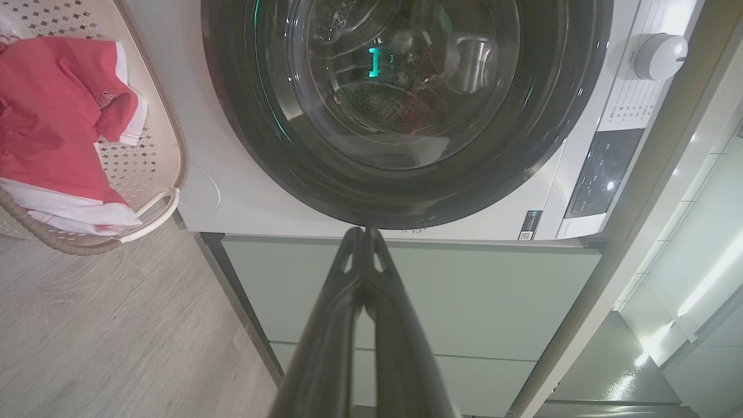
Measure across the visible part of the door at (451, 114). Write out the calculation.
True size ≈ 48.1 cm
Edge pixels: (226, 114), (580, 114)
Apparent size = 580 - 226 = 354 px
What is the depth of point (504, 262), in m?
0.583
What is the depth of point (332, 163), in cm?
45.6
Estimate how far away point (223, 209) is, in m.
0.575
